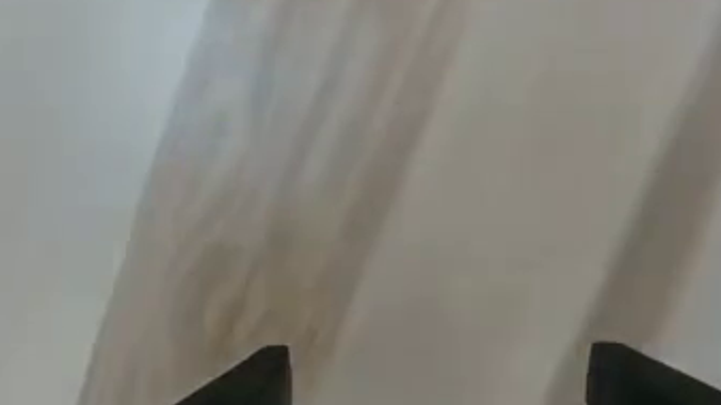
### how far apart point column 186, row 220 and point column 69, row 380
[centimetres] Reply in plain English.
Roughly 4.4 centimetres in a straight line.

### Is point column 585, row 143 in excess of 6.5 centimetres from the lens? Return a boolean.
True

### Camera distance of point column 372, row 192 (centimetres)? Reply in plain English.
Maybe 13.6 centimetres.

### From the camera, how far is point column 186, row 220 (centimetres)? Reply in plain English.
It's roughly 14.0 centimetres from the lens.

